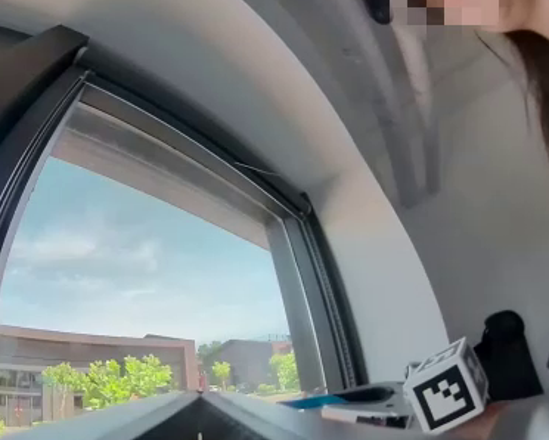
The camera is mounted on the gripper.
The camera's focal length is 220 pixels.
point (121,384) vs point (301,98), which is further away
Answer: point (301,98)
How far does the camera sit from point (45,152), in centimetres?
Answer: 20.0
How distant is point (133,228) from point (164,281), in centimetres?
Answer: 14.4
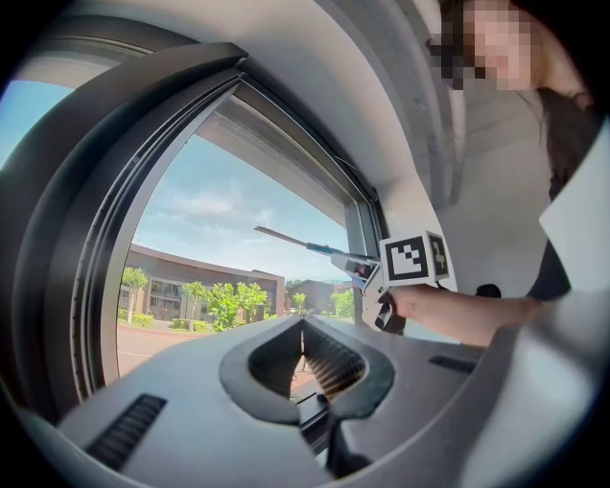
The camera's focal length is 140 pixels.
point (179,167) vs point (216,160), which is further away
Answer: point (216,160)
How far does the camera sit from point (358,269), in centimetres?
Answer: 23.5
How distant is point (358,269) from point (216,160), in centimetres?
Answer: 45.2
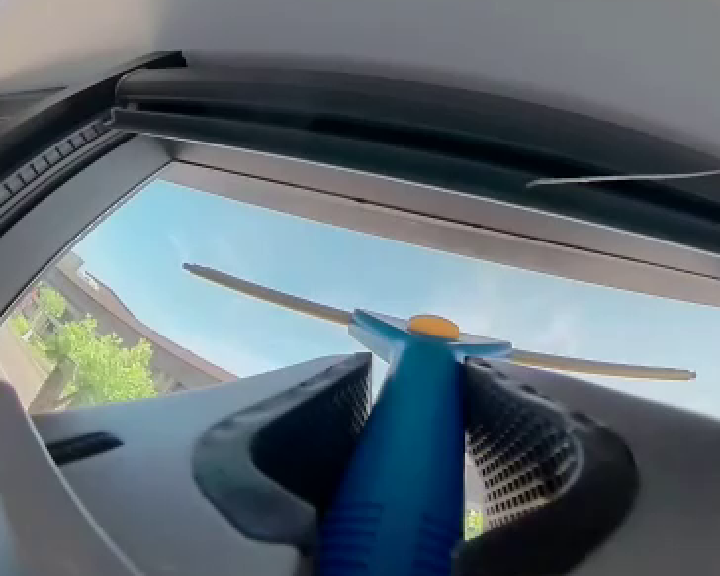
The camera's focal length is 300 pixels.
point (548,189) vs point (329,194), which is further away
Answer: point (329,194)
How far does the camera sit from point (283,62), in centimetres?
Answer: 25.9
How distant is point (628,60) from point (329,194), in centimetres?
Answer: 29.9
